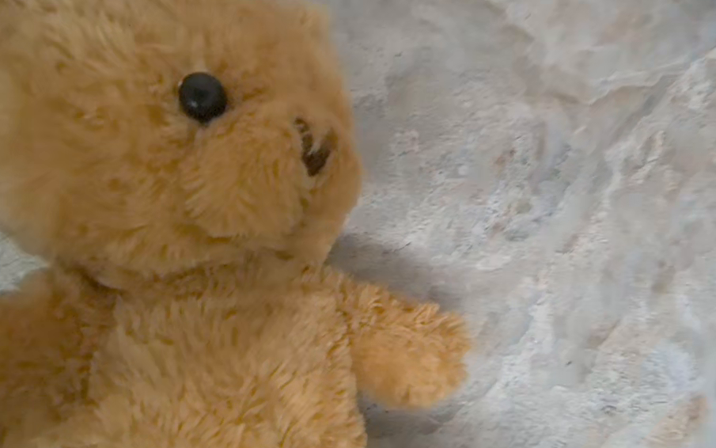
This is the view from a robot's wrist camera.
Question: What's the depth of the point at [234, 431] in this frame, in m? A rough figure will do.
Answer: About 0.16 meters

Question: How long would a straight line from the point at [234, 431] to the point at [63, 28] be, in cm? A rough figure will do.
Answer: About 12 centimeters

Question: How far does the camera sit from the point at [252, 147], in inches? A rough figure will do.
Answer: About 6 inches

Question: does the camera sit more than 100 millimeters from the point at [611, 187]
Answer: Yes

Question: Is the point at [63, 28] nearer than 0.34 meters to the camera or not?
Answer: Yes

